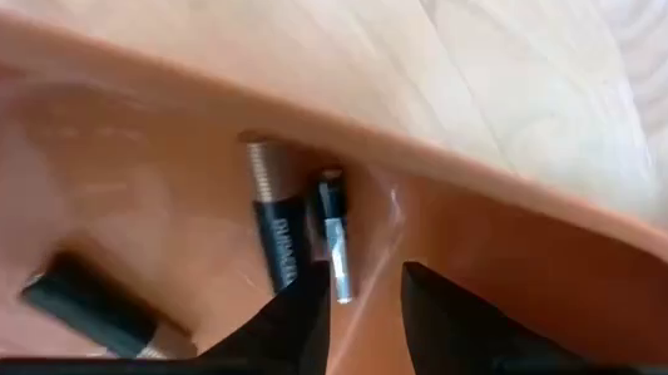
The distance between the lens and the thin silver-and-black battery located at [332, 232] is 0.134 meters.
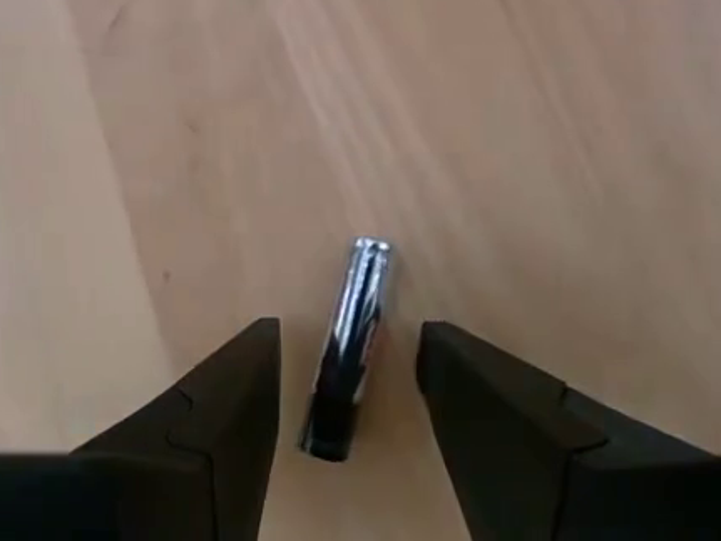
The distance between the lens and the single battery located at [347, 349] is 0.097 meters.
